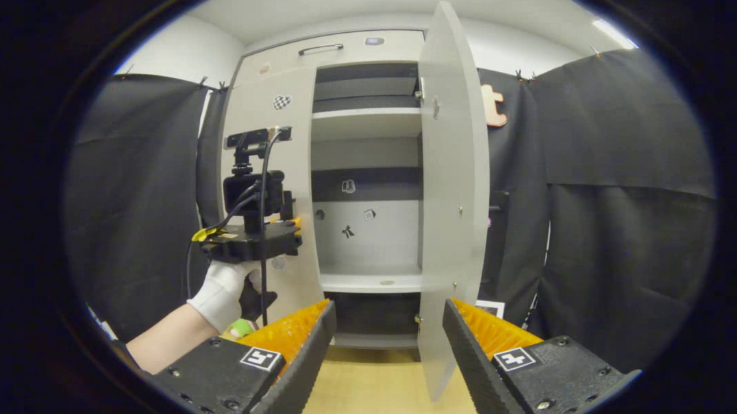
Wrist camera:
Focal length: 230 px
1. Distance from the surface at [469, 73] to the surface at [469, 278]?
168 mm
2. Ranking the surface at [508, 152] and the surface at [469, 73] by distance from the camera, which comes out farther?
the surface at [508, 152]
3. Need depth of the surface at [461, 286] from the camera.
147 mm
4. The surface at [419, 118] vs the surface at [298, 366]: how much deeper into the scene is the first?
290 mm
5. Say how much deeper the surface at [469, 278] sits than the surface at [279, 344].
54 mm
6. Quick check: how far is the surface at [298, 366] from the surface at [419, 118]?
404 mm
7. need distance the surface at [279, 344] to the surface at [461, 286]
136 mm
